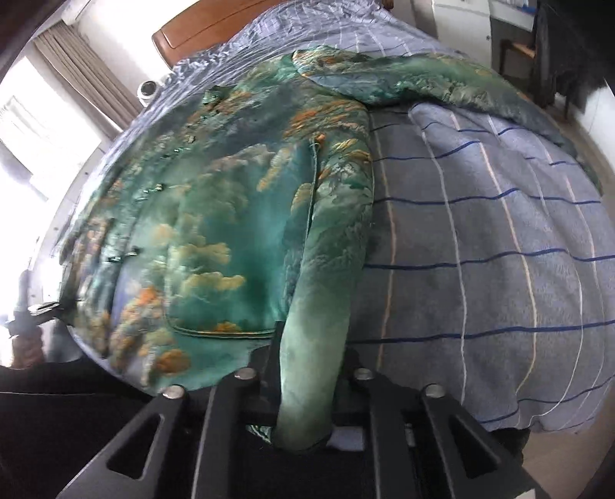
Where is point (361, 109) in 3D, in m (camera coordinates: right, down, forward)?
(0.061, -0.157, 0.198)

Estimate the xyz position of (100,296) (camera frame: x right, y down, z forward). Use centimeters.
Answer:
(-25.1, 4.0, 21.9)

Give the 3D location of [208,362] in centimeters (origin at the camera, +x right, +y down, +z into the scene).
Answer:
(-6.3, 6.7, 14.5)

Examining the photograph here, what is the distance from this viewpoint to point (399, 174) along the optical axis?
16.5 centimetres

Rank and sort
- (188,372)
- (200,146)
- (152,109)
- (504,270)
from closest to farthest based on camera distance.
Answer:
(504,270) < (188,372) < (200,146) < (152,109)

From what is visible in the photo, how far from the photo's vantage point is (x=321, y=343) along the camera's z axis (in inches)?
3.12

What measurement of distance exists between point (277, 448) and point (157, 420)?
0.04 m

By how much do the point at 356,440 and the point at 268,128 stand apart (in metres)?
0.28

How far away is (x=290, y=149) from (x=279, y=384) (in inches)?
6.72

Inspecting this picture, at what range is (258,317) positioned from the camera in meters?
0.15

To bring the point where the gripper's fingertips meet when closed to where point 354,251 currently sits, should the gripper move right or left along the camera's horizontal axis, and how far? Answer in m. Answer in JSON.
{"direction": "right", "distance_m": 0.024}

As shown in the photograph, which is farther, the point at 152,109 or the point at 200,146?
the point at 152,109

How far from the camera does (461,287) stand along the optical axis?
116mm

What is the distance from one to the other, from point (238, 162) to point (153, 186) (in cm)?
15.9

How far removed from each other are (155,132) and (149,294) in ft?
1.54

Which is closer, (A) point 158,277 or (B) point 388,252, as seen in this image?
(B) point 388,252

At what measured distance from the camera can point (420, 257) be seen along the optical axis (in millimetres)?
134

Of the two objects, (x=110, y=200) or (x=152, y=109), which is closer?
(x=110, y=200)

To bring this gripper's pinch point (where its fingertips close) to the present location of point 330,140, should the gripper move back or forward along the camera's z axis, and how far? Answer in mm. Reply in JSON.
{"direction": "forward", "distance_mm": 41}

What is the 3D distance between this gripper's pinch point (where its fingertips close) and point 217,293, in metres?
0.07

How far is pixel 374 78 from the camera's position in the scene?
20.7cm

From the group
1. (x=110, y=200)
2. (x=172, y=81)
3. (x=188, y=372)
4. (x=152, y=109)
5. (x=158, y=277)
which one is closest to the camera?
(x=188, y=372)

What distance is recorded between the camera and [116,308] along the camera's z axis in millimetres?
197

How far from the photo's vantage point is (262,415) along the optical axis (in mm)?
64

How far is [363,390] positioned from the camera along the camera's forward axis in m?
0.07

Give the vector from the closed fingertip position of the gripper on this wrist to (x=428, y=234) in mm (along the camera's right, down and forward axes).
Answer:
(82, -57, 10)
